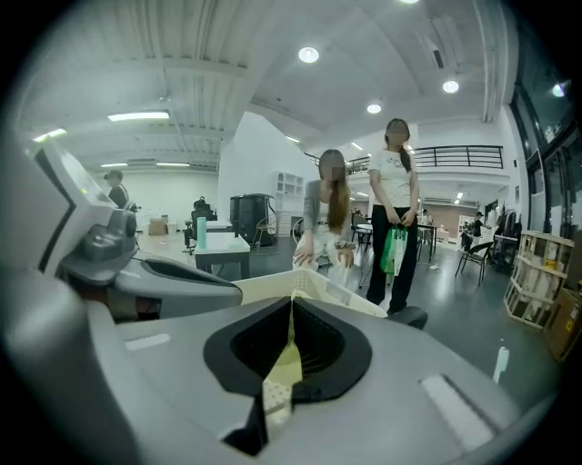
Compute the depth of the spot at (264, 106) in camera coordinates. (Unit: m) 4.49
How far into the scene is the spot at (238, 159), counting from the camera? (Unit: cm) 300
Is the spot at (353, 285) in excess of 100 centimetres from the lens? yep
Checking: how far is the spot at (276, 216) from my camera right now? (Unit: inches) 120
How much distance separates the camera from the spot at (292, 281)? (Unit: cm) 36
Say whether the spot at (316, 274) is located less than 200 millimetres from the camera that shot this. nope
